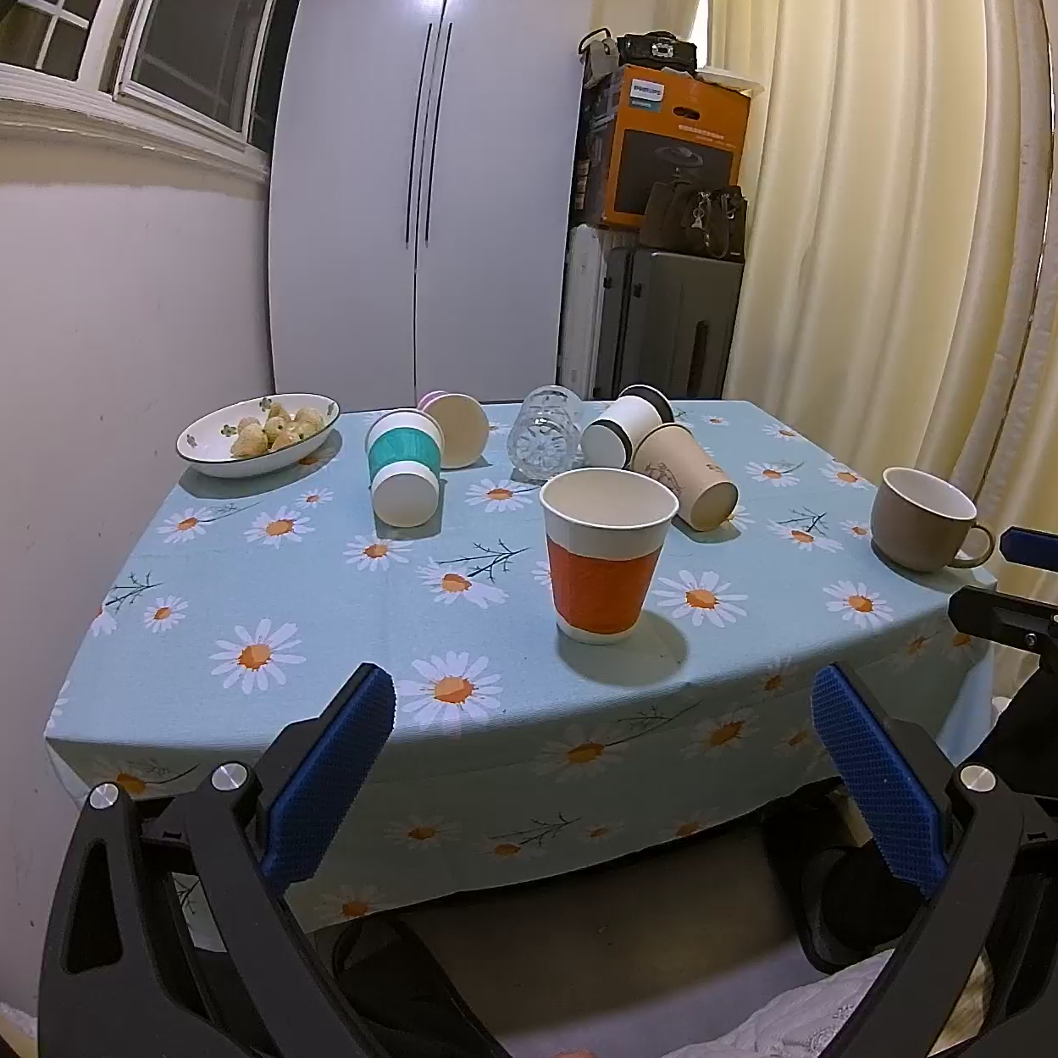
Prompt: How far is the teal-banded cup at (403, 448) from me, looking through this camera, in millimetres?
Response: The teal-banded cup at (403, 448) sits about 402 mm away.

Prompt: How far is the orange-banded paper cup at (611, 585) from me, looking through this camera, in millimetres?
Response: The orange-banded paper cup at (611, 585) sits about 293 mm away.

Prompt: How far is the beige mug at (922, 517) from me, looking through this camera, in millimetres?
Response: The beige mug at (922, 517) sits about 391 mm away.

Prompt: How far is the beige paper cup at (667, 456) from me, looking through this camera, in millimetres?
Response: The beige paper cup at (667, 456) sits about 457 mm away.

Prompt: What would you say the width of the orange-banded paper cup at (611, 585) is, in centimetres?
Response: 6.4 cm, roughly.

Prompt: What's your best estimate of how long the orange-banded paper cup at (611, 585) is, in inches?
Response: Approximately 4.1 in.

